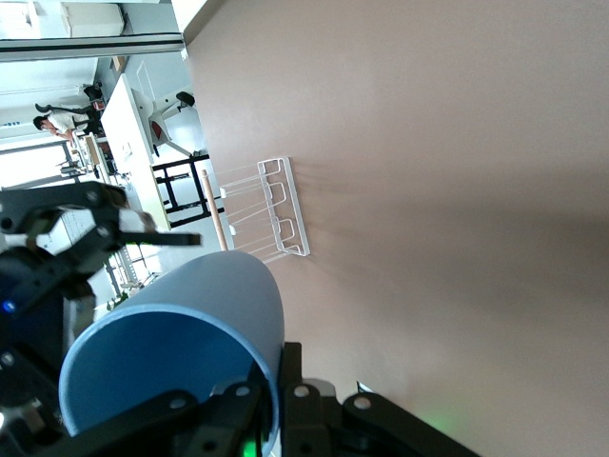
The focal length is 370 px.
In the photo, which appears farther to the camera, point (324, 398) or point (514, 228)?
point (514, 228)

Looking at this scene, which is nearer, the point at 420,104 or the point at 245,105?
the point at 420,104

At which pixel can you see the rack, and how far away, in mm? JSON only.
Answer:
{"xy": [271, 208], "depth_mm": 921}

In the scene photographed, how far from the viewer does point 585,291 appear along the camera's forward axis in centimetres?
38.0

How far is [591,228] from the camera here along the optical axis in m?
0.358

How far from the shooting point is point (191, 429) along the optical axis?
0.347 ft

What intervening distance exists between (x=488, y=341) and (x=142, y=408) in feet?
1.648

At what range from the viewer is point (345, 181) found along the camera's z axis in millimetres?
655

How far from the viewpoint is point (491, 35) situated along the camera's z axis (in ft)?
1.253

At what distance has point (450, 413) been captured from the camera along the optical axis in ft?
1.985

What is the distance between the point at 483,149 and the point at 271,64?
0.483 metres

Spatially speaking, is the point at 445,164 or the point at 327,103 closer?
the point at 445,164

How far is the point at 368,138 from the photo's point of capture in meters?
0.577

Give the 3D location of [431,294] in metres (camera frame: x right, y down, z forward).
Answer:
(0.191, 0.099, 0.565)

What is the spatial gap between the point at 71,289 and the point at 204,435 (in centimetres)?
18.5

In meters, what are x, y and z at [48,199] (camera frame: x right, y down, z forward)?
(-0.150, -0.018, 0.211)

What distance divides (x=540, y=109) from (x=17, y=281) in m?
0.460

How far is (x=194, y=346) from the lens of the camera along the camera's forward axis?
0.200m

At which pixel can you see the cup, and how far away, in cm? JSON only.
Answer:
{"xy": [181, 324], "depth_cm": 20.0}
